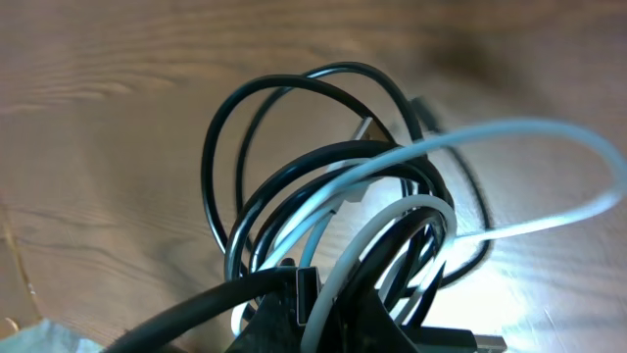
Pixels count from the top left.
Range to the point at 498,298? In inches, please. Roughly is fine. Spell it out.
Nine inches.
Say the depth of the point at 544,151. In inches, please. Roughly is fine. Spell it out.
Eight inches.
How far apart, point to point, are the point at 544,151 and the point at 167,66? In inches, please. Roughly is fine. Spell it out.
Fourteen inches.
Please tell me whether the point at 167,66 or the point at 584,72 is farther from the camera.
The point at 167,66.
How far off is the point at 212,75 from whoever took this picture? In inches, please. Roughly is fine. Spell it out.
Twelve inches.
